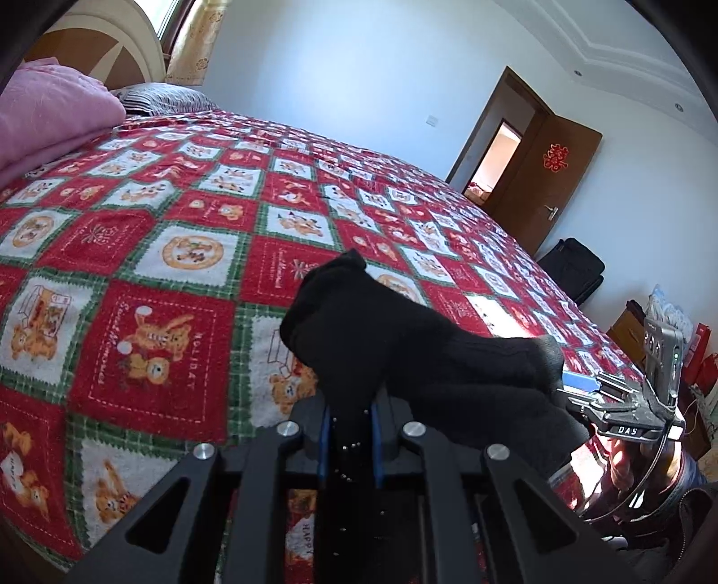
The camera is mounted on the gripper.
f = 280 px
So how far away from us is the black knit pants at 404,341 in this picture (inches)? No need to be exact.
5 inches

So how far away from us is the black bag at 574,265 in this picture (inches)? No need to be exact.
72 inches

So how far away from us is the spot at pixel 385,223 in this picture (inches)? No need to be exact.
18 inches

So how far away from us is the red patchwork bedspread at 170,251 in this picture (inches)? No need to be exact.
7 inches

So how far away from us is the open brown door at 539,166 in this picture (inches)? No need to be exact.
84 inches

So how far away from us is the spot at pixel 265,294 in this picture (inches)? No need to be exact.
8 inches

